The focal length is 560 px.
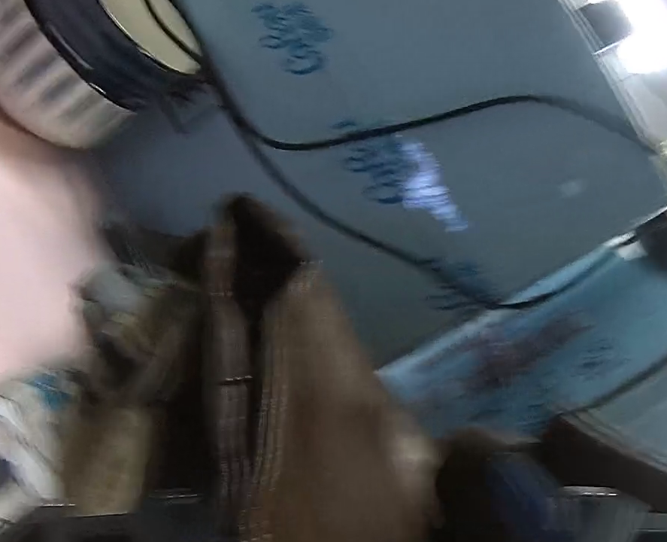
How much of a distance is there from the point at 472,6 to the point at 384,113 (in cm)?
7.3

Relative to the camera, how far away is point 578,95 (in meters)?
0.256

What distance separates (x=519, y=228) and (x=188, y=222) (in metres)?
0.164

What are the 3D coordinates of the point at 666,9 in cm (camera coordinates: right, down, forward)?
(166.0, -140.7, 228.6)

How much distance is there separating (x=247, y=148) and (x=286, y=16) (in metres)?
0.071

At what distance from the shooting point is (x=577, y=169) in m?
0.260

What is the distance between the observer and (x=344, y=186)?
0.271 m

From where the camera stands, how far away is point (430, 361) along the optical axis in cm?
28.6

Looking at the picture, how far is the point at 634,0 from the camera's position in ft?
8.278

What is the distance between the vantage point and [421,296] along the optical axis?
10.83 inches

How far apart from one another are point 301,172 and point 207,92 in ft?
0.209

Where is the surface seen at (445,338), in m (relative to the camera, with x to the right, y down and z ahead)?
(0.057, 0.034, 0.279)

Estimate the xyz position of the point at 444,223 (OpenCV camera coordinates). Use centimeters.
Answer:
(5.4, -2.4, 27.0)

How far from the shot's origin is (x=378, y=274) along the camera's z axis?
0.902 ft

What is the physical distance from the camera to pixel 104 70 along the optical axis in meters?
0.198

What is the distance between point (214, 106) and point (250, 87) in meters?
0.020

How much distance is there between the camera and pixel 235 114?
10.57 inches

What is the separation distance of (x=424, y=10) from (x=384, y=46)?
2.8 centimetres
